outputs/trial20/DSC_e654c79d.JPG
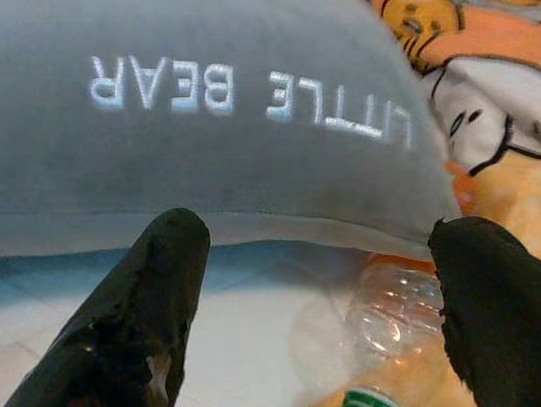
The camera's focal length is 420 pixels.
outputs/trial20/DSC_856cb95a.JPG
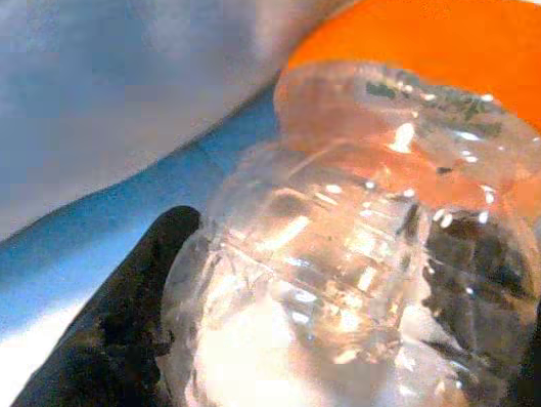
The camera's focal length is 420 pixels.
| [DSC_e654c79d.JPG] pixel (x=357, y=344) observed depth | 245 mm. |
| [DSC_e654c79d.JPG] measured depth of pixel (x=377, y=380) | 226 mm. |
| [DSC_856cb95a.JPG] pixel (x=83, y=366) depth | 60 mm. |
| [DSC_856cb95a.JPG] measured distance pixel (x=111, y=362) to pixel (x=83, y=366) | 4 mm. |
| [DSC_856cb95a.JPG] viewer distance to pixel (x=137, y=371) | 65 mm. |
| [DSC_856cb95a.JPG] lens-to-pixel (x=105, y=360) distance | 62 mm. |
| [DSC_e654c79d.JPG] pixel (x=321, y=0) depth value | 232 mm. |
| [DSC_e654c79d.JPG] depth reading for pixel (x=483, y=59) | 326 mm. |
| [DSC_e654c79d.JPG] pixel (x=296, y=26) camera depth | 204 mm. |
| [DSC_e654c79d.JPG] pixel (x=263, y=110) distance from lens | 188 mm. |
